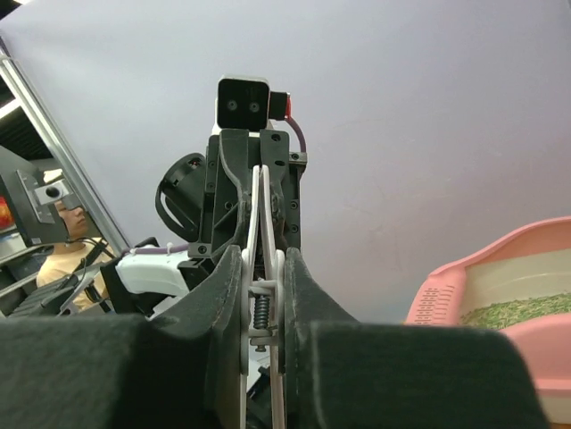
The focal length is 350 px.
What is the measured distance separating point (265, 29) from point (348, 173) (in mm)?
331

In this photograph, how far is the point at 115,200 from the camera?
796mm

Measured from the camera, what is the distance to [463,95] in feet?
2.208

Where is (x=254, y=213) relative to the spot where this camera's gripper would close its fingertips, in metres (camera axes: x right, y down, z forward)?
(-0.007, -0.019, 0.011)

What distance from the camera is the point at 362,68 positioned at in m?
0.679

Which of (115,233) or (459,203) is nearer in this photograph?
(459,203)

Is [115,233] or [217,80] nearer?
[217,80]

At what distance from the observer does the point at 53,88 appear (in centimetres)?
74.9

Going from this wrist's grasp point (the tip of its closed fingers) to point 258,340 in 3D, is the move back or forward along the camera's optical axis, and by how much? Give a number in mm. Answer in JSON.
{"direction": "back", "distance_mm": 36}

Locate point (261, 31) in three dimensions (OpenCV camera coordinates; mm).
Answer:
(-42, -357, 683)

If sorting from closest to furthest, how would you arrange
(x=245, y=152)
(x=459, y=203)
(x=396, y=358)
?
(x=396, y=358), (x=245, y=152), (x=459, y=203)

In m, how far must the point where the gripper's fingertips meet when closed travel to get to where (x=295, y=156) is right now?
0.143

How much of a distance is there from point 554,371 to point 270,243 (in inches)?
15.15

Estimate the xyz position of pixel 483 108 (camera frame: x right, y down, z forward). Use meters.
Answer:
(0.393, -0.203, 0.675)

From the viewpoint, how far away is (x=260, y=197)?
0.556ft

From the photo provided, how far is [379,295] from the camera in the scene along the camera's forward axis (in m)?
0.779

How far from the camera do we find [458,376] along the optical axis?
0.031 m

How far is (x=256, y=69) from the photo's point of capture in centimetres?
70.0

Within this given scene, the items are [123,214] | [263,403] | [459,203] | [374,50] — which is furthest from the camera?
[123,214]

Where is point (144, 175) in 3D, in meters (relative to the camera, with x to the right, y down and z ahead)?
(-0.309, -0.082, 0.775)

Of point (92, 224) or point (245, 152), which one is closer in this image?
point (245, 152)

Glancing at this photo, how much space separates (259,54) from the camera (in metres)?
0.693

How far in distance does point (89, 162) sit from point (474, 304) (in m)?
0.842

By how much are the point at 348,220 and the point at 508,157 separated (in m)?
0.343

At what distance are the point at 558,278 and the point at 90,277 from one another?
86.6 centimetres

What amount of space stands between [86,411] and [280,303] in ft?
0.297

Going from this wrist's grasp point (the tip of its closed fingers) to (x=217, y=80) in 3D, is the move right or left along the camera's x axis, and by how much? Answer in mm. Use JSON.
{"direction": "left", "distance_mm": 129}
